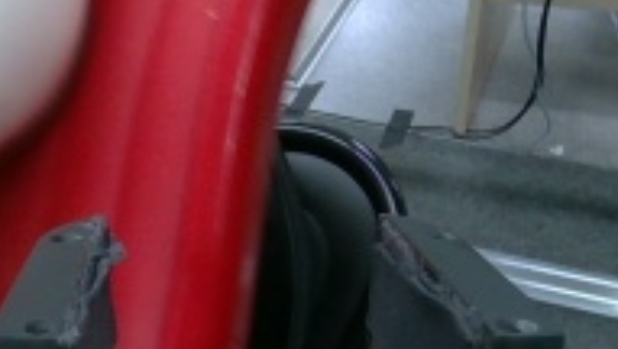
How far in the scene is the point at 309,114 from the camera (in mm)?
1792

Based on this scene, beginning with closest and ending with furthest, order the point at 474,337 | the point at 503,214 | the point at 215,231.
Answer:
the point at 474,337 < the point at 215,231 < the point at 503,214

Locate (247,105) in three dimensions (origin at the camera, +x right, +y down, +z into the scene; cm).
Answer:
(-1.3, -1.4, 14.7)

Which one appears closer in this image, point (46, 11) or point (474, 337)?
point (474, 337)

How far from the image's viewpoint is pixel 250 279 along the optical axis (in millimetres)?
142

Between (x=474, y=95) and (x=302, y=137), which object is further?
(x=474, y=95)

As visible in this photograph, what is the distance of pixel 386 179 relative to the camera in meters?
0.34

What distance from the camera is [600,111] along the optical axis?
1.74 metres

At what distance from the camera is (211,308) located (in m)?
0.13

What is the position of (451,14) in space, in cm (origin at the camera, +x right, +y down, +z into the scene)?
(37.9, -43.7, 208.2)

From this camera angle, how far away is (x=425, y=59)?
1931mm

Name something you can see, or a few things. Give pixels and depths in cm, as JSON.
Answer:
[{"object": "red shoe-rack shelf", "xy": [198, 153], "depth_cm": 14.4}]

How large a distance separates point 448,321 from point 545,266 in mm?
1402

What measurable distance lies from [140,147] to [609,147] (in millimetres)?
1639

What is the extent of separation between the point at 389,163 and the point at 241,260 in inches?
59.87

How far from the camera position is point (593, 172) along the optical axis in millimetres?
1592

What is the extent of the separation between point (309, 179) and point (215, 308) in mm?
217

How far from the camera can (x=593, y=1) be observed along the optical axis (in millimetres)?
1461
